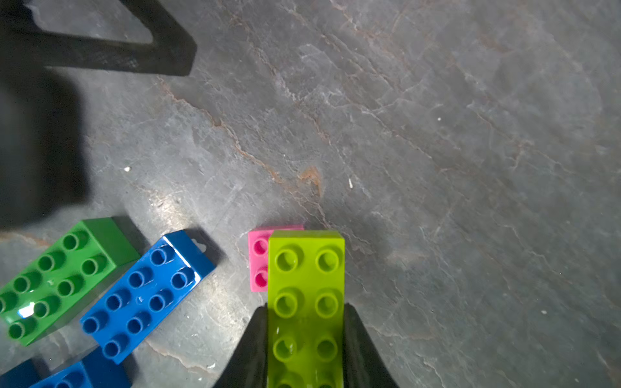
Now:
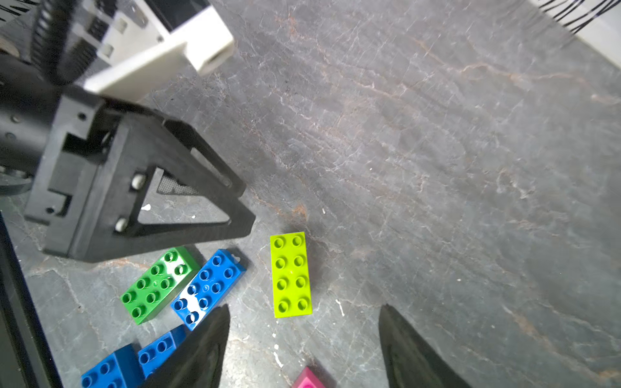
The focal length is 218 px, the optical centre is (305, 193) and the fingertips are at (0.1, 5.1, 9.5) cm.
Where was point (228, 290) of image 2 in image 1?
[180, 304]
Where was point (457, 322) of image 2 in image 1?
[528, 370]
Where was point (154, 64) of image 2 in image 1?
out of view
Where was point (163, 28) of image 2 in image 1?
out of view
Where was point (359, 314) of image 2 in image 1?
[387, 347]
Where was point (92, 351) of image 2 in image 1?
out of view
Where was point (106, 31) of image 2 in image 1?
out of view
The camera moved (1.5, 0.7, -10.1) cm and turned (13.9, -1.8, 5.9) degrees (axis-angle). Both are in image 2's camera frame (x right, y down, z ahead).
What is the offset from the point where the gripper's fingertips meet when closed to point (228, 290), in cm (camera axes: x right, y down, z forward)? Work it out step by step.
In image 1: (180, 304)
Lens distortion: small
Corrected for the turn = (180, 304) rotated by (-13.9, 1.8, -5.9) degrees = (184, 394)
Disparity in y = 394 − 290 = 104 px
Pixels from centre = 394 − 193 = 201 px
Depth = (focal length × move down − pixels from centre × move ahead) ÷ disparity = (218 × 0.7 − 201 × (-10.1)) ÷ 104 = (152.6 − (-2030.1)) ÷ 104 = 2182.7 ÷ 104 = 21.0 cm
Right of the camera ≈ -7.4 cm
Down from the camera ≈ 8.7 cm
From the fingertips = (right, down, depth) − fingertips = (-7.4, 8.7, 21.0) − (0.1, 5.1, 9.5) = (-7.5, 3.6, 11.5) cm
If I closed now, would that point be between the fingertips? no
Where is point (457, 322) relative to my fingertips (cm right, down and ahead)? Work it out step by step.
In image 1: (528, 370)
Lens distortion: small
Corrected for the turn = (528, 370) rotated by (-13.9, 1.8, -5.9) degrees = (634, 457)
Disparity in x = 634 − 457 = 177 px
Pixels from centre = 634 − 305 = 329 px
Depth = (focal length × move right − pixels from centre × move ahead) ÷ disparity = (218 × 1.5 − 329 × (-10.1)) ÷ 177 = (327 − (-3322.9)) ÷ 177 = 3649.9 ÷ 177 = 20.6 cm
Right of the camera ≈ 14.4 cm
Down from the camera ≈ 11.4 cm
From the fingertips = (right, down, depth) − fingertips = (14.4, 11.4, 20.6) − (0.1, 5.1, 9.5) = (14.3, 6.3, 11.1) cm
If I closed now, would that point be between the fingertips? no
